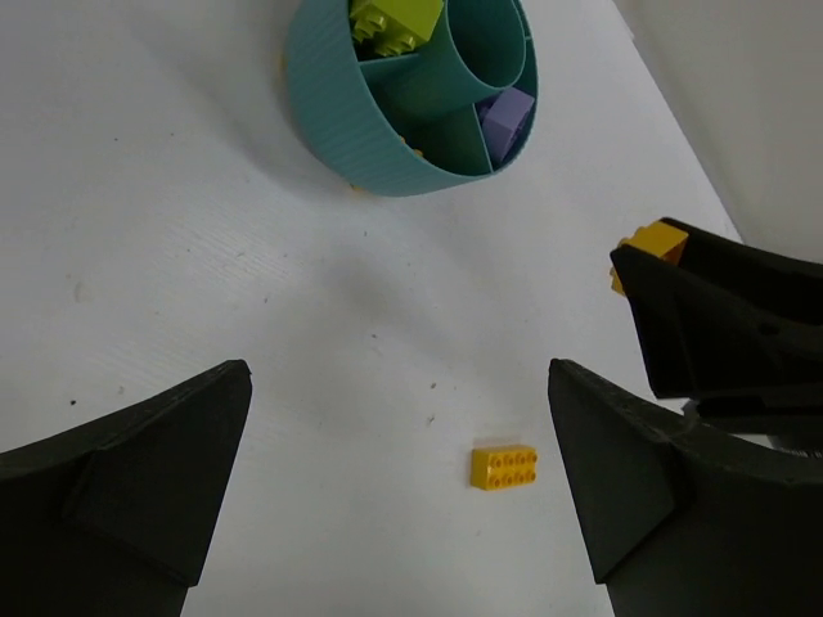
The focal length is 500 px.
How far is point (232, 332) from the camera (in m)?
0.301
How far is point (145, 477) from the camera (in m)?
0.094
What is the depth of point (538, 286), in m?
0.485
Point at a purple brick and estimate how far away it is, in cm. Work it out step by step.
Position in the image: (504, 121)
Opposite edges: (487, 144), (514, 89)
Apparent size = sqrt((514 - 487)^2 + (144 - 89)^2) = 61 px
Physical size ≈ 3.7 cm
Distance from the camera = focal length * physical size / apparent size = 500 * 3.7 / 61 = 30.3 cm
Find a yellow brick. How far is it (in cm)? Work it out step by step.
Position in the image: (502, 468)
Opposite edges: (502, 446), (505, 487)
Apparent size = sqrt((505 - 502)^2 + (487 - 446)^2) = 41 px
Physical size ≈ 3.4 cm
Distance from the camera = focal length * physical size / apparent size = 500 * 3.4 / 41 = 41.5 cm
